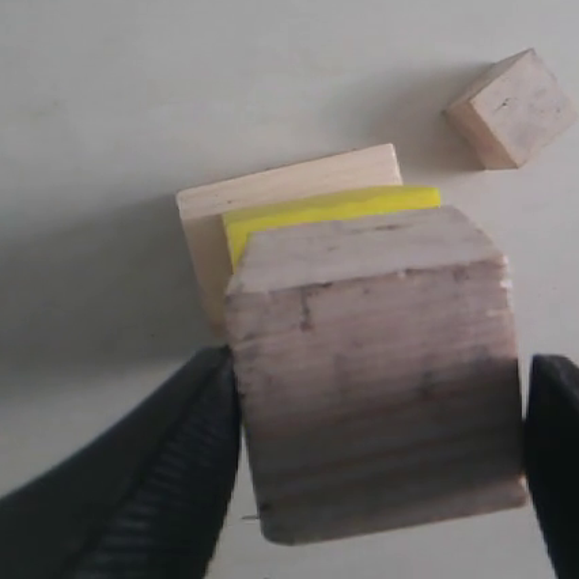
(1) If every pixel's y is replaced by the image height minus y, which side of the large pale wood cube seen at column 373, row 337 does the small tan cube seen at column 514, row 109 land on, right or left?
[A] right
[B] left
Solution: A
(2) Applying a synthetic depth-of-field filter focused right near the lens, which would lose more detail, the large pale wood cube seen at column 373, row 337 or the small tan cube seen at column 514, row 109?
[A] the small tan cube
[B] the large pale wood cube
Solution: A
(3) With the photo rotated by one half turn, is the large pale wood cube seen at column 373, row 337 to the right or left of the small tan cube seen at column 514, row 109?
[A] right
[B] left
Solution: A
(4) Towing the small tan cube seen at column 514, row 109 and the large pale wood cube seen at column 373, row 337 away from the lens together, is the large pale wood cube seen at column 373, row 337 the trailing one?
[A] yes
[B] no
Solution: A
